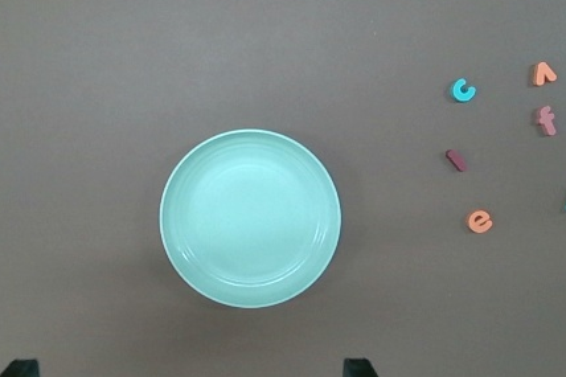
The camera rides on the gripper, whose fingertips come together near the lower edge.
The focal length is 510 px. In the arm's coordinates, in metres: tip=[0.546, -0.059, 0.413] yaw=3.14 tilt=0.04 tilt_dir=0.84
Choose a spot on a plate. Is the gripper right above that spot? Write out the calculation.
Plate: pixel (249, 209)
Going straight down, the gripper lands at: (225, 189)
Offset right in the picture ≈ 0.026 m
Offset up in the picture ≈ -0.024 m
Picture right, in the arm's axes = (cos(yaw), sin(yaw)) = (cos(3.14), sin(3.14)) = (-1.000, 0.002)
Picture up, in the arm's axes = (-sin(yaw), cos(yaw)) = (-0.002, -1.000)
Move = offset right * picture right + offset up * picture up = 0.026 * (-1.000, 0.002) + (-0.024) * (-0.002, -1.000) = (-0.026, 0.024) m
Goal = tip + move = (0.546, -0.059) + (-0.026, 0.024) = (0.520, -0.035) m
Length of the move = sqrt((-0.026)^2 + 0.024^2) = 0.035 m
Lined up (within 0.02 m)? 0.035 >= 0.02, so no
